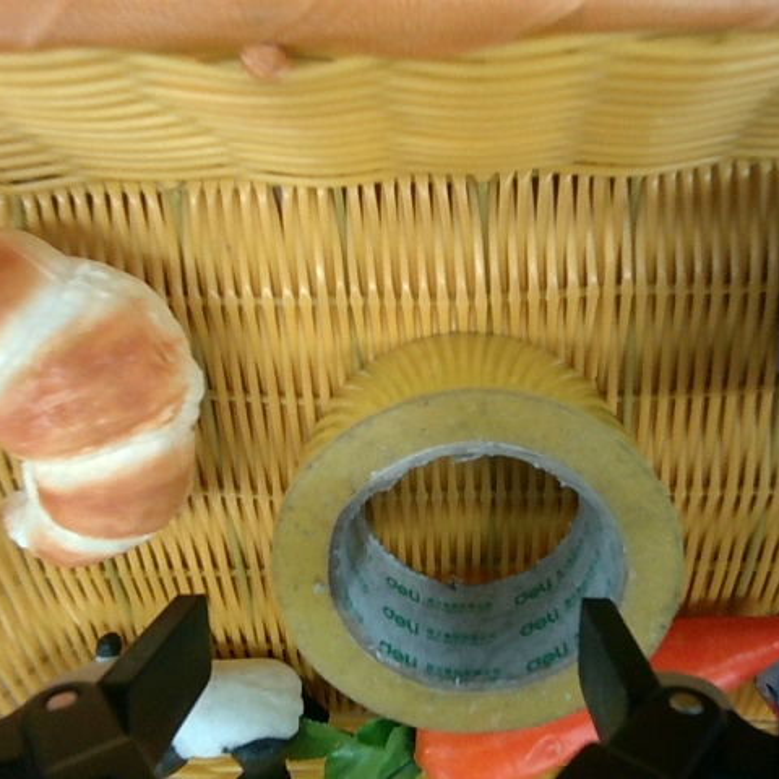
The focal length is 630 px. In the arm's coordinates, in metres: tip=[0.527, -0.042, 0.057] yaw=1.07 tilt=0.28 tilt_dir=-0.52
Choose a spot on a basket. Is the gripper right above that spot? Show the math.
Basket: pixel (581, 195)
Spot straight below the gripper: (404, 512)
Error right in the picture ≈ 0.054 m
Error up in the picture ≈ 0.105 m
Picture right, in the arm's axes = (cos(yaw), sin(yaw)) = (cos(1.07), sin(1.07)) = (0.480, 0.877)
Picture up, in the arm's axes = (-sin(yaw), cos(yaw)) = (-0.877, 0.480)
Move = error right * picture right + error up * picture up = 0.054 * (0.480, 0.877) + 0.105 * (-0.877, 0.480) = (-0.066, 0.098) m
Target = tip + move = (0.527, -0.042) + (-0.066, 0.098) = (0.461, 0.056) m
Length of the move = sqrt((-0.066)^2 + 0.098^2) = 0.118 m
Lined up (within 0.02 m)? 0.118 >= 0.02, so no
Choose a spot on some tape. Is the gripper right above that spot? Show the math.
Tape: pixel (430, 653)
Spot straight below the gripper: (404, 512)
Error right in the picture ≈ 0.009 m
Error up in the picture ≈ -0.029 m
Picture right, in the arm's axes = (cos(yaw), sin(yaw)) = (cos(1.07), sin(1.07)) = (0.480, 0.877)
Picture up, in the arm's axes = (-sin(yaw), cos(yaw)) = (-0.877, 0.480)
Move = error right * picture right + error up * picture up = 0.009 * (0.480, 0.877) + (-0.029) * (-0.877, 0.480) = (0.030, -0.006) m
Target = tip + move = (0.527, -0.042) + (0.030, -0.006) = (0.557, -0.048) m
Length of the move = sqrt(0.030^2 + (-0.006)^2) = 0.031 m
Lined up (within 0.02 m)? 0.031 >= 0.02, so no
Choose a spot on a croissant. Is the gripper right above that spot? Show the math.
Croissant: pixel (77, 369)
Spot straight below the gripper: (404, 512)
Error right in the picture ≈ -0.073 m
Error up in the picture ≈ 0.071 m
Picture right, in the arm's axes = (cos(yaw), sin(yaw)) = (cos(1.07), sin(1.07)) = (0.480, 0.877)
Picture up, in the arm's axes = (-sin(yaw), cos(yaw)) = (-0.877, 0.480)
Move = error right * picture right + error up * picture up = -0.073 * (0.480, 0.877) + 0.071 * (-0.877, 0.480) = (-0.097, -0.030) m
Target = tip + move = (0.527, -0.042) + (-0.097, -0.030) = (0.430, -0.072) m
Length of the move = sqrt((-0.097)^2 + (-0.030)^2) = 0.102 m
Lined up (within 0.02 m)? 0.102 >= 0.02, so no
